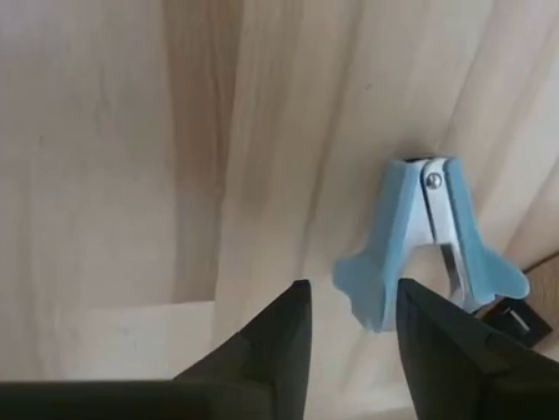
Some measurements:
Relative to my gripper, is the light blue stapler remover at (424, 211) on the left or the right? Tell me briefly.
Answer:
It's right for the light blue stapler remover at (424, 211).
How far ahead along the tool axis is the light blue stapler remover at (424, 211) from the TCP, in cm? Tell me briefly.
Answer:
The light blue stapler remover at (424, 211): 1.4cm.
